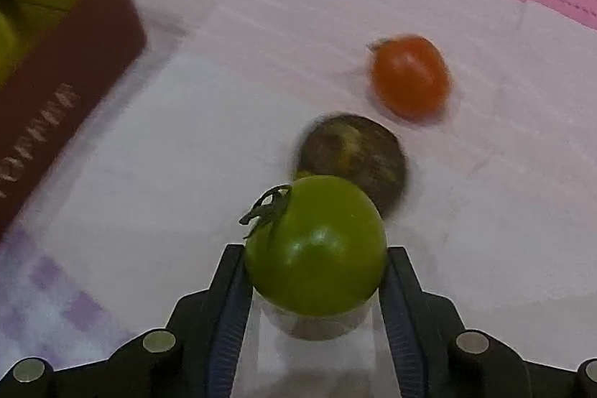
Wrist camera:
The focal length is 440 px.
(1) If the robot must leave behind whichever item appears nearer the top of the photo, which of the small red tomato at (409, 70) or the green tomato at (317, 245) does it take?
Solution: the green tomato
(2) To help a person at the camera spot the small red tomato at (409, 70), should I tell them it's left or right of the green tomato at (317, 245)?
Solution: right
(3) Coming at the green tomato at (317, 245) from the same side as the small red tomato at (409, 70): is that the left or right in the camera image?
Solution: right
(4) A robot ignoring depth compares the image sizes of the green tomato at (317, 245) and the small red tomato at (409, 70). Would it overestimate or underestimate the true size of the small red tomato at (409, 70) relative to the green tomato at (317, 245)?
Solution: underestimate
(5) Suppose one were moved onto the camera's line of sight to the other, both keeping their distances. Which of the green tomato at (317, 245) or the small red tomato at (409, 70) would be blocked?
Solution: the small red tomato
